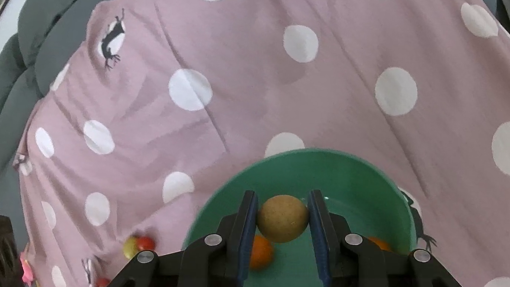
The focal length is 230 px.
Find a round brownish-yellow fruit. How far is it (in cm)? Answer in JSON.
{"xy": [281, 220], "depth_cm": 10.3}
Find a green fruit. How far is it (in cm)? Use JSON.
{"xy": [131, 249], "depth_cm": 28.6}
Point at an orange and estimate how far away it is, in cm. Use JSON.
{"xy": [263, 250], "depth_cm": 21.7}
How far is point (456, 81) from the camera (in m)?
0.238
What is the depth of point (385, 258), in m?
0.071
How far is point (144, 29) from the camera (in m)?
0.282
